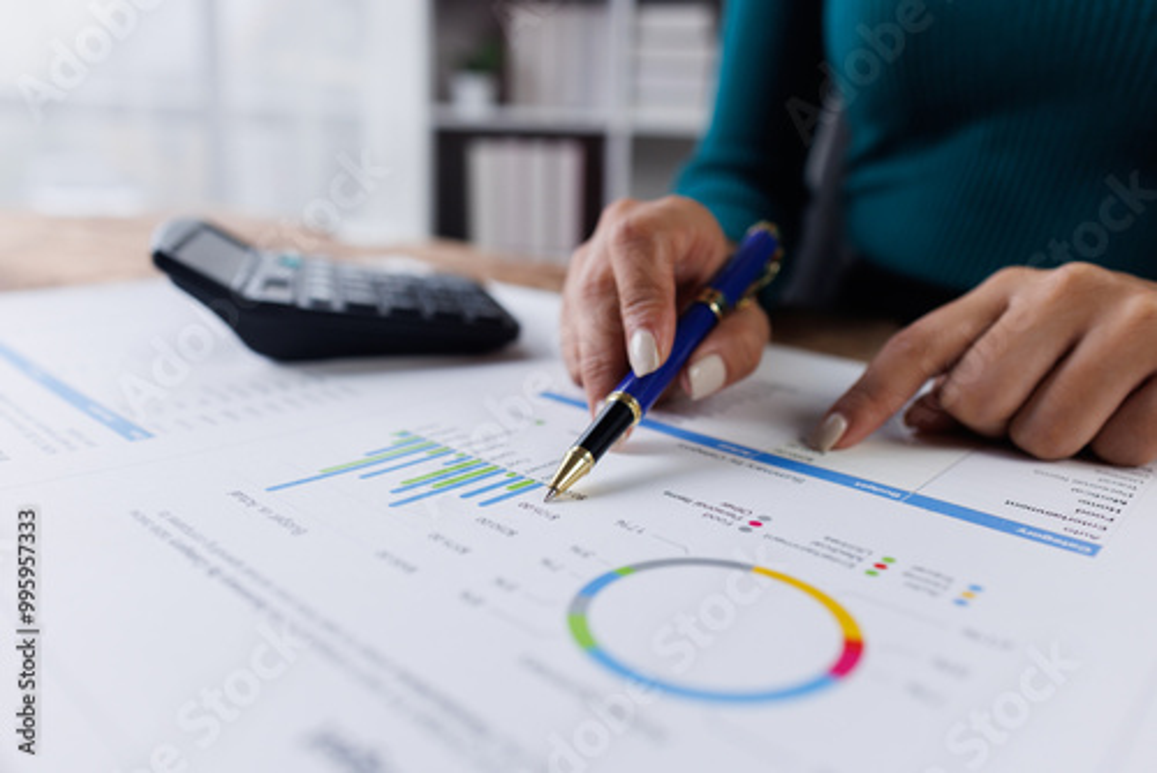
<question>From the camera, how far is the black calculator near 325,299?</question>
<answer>621 millimetres.</answer>
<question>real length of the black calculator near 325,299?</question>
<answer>170 millimetres.</answer>
